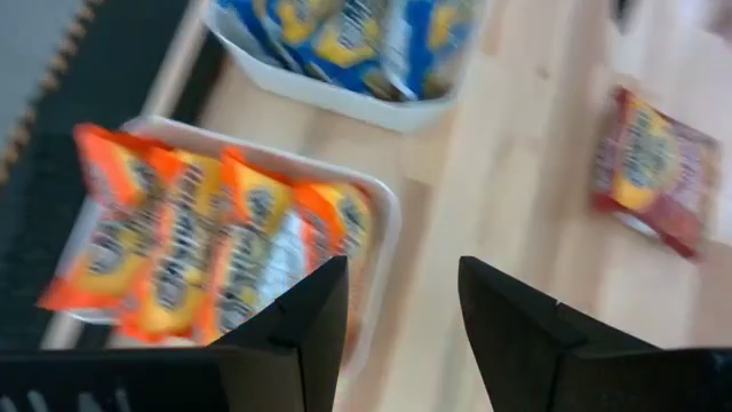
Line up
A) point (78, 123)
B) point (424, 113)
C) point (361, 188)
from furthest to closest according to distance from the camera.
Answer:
point (78, 123) → point (424, 113) → point (361, 188)

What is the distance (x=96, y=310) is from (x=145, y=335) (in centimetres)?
4.0

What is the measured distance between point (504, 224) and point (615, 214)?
11.2 centimetres

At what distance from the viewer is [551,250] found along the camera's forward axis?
0.345 meters

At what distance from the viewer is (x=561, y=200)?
35.4 centimetres

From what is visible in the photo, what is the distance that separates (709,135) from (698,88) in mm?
52

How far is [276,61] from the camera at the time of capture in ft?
0.998

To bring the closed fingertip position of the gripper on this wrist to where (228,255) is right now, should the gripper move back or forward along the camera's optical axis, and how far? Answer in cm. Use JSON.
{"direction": "forward", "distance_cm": 11.4}

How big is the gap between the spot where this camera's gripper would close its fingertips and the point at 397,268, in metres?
0.225

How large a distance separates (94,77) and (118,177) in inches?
7.26

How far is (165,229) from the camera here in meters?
0.218

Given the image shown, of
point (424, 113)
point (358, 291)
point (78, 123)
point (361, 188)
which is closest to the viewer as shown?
point (358, 291)

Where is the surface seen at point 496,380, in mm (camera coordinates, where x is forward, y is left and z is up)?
(82, -28, -38)

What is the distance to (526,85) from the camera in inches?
14.71

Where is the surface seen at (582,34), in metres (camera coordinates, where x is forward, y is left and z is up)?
(0.388, -0.226, 0.185)

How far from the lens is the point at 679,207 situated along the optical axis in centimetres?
32.0

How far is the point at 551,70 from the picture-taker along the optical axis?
0.379 m

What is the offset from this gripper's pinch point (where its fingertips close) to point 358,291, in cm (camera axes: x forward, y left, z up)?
(11.8, 1.7, -3.1)

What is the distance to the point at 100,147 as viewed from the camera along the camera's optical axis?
0.221 m

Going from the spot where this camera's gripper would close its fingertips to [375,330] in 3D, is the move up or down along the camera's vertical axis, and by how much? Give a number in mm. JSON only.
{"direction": "down", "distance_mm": 85}

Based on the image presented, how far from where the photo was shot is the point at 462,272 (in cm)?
10.4

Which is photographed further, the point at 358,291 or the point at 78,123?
the point at 78,123

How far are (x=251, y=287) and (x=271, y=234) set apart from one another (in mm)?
35

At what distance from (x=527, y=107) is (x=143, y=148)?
13.29 inches

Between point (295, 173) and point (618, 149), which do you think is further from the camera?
point (618, 149)

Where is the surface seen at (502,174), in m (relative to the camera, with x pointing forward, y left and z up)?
(0.355, -0.127, 0.034)
